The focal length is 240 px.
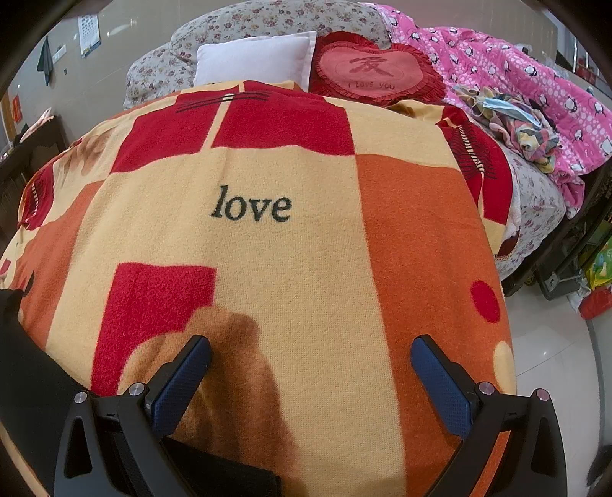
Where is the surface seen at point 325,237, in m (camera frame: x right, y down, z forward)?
(0.010, -0.020, 0.136)

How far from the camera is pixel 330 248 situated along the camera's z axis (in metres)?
0.133

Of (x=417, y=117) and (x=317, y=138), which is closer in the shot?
(x=317, y=138)

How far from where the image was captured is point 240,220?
140 mm

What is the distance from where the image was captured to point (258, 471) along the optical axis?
0.245ft

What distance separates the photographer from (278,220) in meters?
0.140

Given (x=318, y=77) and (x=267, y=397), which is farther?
(x=318, y=77)

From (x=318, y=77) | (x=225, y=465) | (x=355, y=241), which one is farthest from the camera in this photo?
(x=318, y=77)

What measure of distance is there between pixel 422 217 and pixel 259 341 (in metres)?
0.130

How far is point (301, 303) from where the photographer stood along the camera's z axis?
0.118 meters

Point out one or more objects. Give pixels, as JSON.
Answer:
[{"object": "pants", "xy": [27, 367]}]

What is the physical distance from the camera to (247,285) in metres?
0.123

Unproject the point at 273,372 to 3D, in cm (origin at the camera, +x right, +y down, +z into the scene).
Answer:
(-1.6, 4.7, 10.2)

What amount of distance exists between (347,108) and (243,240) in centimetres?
16.8

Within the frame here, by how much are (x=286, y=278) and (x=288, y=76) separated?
0.704m

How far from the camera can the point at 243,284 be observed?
12.3 cm

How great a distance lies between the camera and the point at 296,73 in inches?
20.66
